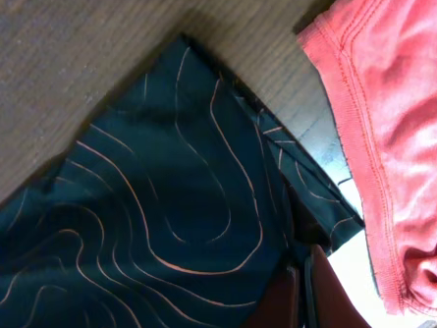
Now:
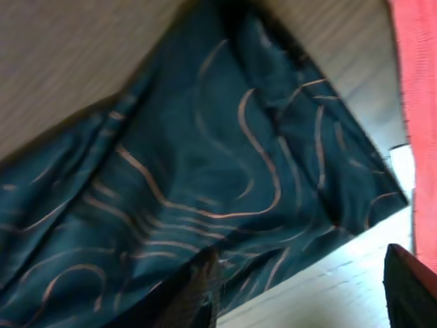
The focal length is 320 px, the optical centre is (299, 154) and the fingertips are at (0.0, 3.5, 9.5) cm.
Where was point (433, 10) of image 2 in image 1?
[351, 72]
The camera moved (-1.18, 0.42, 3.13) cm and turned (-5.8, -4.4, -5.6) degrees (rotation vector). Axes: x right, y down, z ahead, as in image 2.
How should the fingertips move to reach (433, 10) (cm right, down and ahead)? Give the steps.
In image 1: (351, 72)
Lens distortion: small
Corrected for the turn = (351, 72) rotated by (5.8, 4.4, 5.6) degrees = (388, 42)
Parallax in x = 388 - 433 = -45 px
Pixels from centre = 388 - 299 = 89 px
Depth = (focal length × move right - pixels from centre × move ahead) / parallax = (320 × (-1.18) - 89 × 3.13) / (-45) = (-377.6 - 278.57) / (-45) = -656.17 / (-45) = 14.6 cm
Right of the camera ≈ 6.2 cm
Down from the camera ≈ -6.7 cm
Offset = (right, down, depth) - fingertips = (6.2, -6.7, 14.6) - (0.0, 3.5, 9.5) = (6.2, -10.2, 5.1) cm
Would the fingertips close on that exact spot? no
